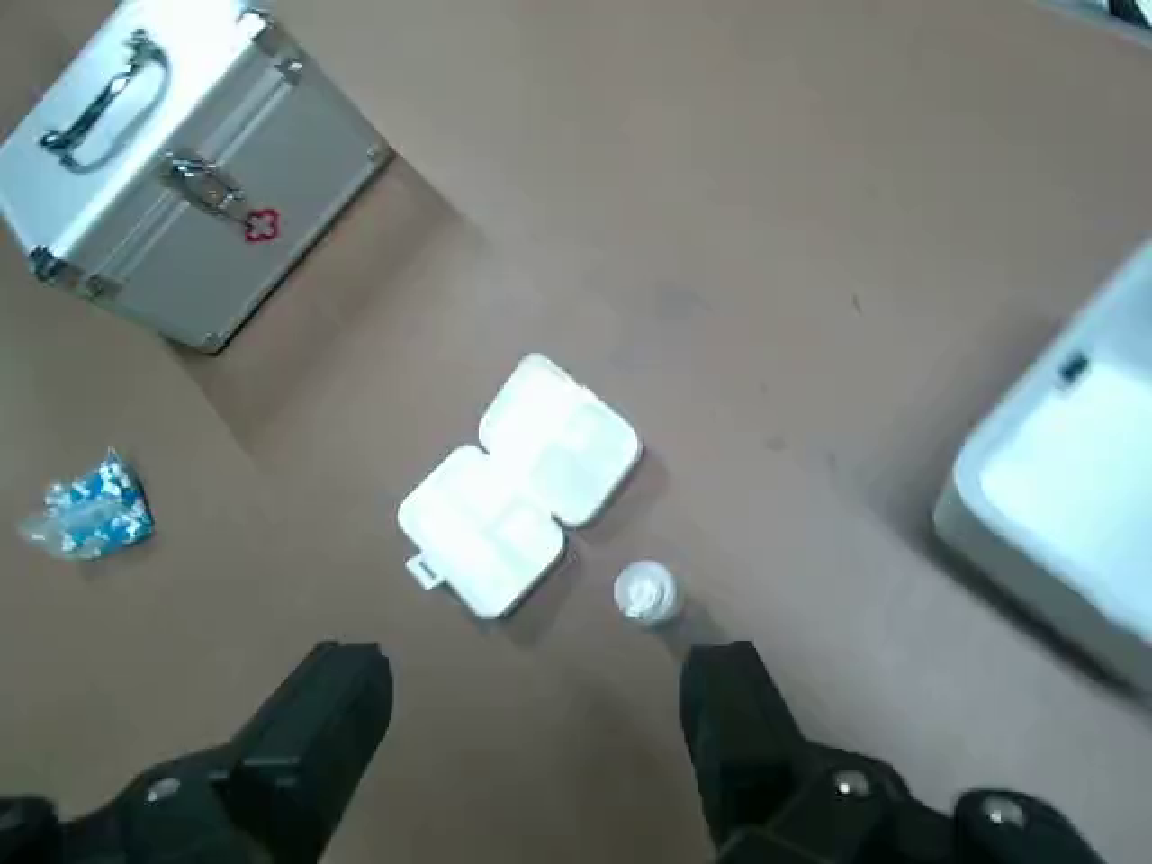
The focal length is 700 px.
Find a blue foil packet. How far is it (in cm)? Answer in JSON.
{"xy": [89, 510], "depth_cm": 57.8}
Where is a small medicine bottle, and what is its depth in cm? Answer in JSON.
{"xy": [647, 589], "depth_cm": 38.4}
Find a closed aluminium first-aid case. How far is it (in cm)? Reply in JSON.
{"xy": [179, 171], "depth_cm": 49.2}
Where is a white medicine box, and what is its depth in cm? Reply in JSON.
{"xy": [519, 488], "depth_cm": 46.8}
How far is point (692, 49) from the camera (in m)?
0.535
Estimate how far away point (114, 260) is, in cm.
50.6
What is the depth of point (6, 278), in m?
0.773
